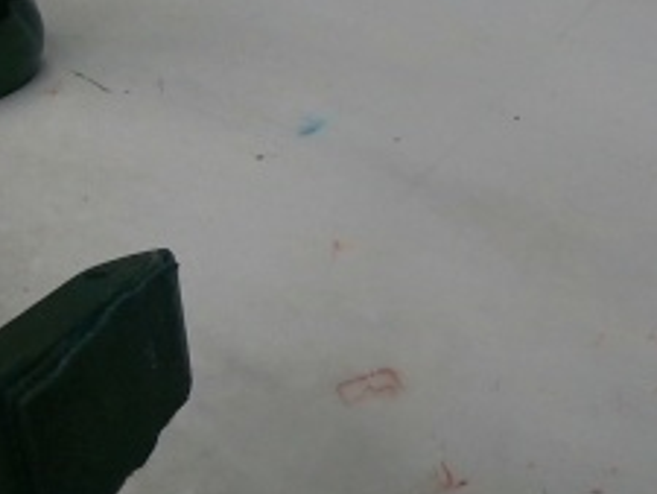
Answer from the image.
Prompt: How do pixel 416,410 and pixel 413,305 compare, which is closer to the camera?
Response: Pixel 416,410

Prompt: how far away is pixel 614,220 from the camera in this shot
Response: 0.179 m

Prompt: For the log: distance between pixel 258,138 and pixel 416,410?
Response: 0.114 m

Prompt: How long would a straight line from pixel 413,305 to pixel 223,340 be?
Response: 0.047 m

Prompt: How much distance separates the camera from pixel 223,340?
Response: 0.158 m

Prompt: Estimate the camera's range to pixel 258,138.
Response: 0.217 m

